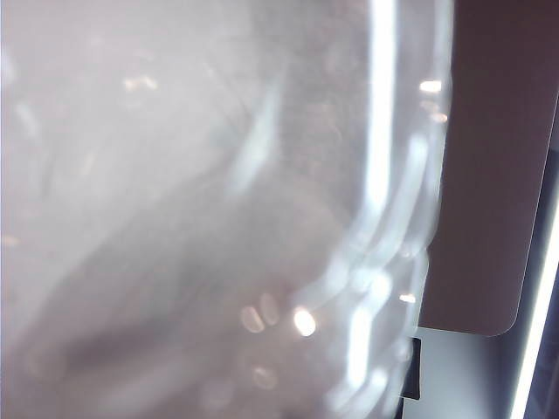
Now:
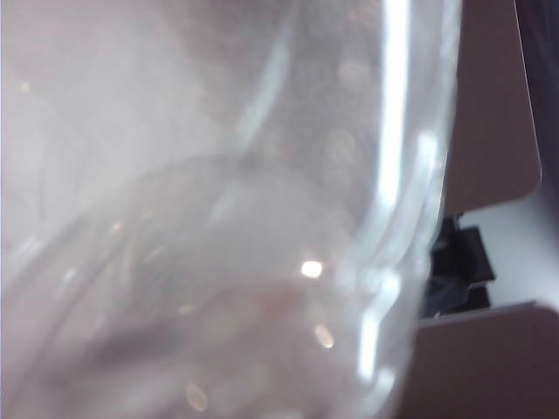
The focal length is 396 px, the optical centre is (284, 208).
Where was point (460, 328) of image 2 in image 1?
out of view
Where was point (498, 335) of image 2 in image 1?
out of view
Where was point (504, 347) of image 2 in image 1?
out of view
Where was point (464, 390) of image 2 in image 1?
out of view
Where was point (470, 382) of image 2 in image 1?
out of view
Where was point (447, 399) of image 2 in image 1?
out of view
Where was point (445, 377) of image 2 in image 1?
out of view
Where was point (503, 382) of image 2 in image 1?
out of view
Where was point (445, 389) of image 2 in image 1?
out of view
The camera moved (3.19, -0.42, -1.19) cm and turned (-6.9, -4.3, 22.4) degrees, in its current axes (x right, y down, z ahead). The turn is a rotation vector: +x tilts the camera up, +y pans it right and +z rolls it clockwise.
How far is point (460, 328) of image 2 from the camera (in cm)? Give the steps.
Same point in image 1: out of view, so can't triangulate
Depth ~ 65.2 cm
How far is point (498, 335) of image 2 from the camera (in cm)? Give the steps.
Same point in image 1: out of view, so can't triangulate
Depth ~ 64.1 cm
